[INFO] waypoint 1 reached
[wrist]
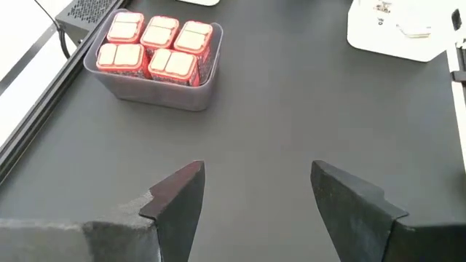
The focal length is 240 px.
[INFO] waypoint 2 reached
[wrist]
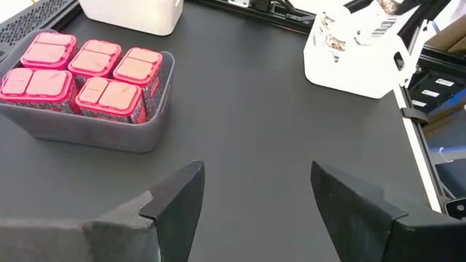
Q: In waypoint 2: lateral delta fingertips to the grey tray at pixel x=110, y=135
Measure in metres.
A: 0.167 m to the left.
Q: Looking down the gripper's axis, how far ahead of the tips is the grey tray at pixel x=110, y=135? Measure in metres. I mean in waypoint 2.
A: Roughly 0.179 m.
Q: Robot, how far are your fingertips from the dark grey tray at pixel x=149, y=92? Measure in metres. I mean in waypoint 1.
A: Roughly 0.315 m.
